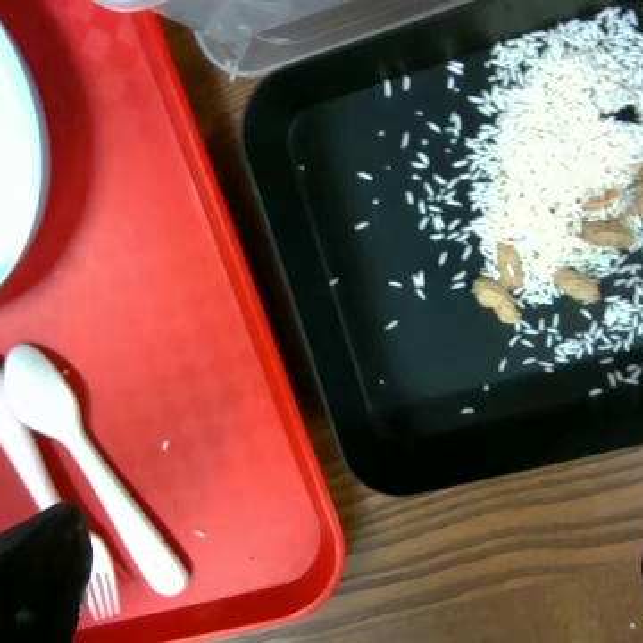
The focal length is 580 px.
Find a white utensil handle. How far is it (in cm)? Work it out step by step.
Position in the image: (150, 552)
Edge pixels: (76, 439), (178, 593)
Size in pixels = sqrt((178 - 76)**2 + (593 - 439)**2) = 185 px
True size ~ 10.1 cm
Depth = focal length * true size / size in pixels = 580 * 10.1 / 185 = 31.7 cm
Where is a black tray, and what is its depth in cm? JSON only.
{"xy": [400, 375], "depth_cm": 28.4}
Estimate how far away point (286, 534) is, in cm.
31.0
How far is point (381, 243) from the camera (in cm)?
27.0
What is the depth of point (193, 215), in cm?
27.5
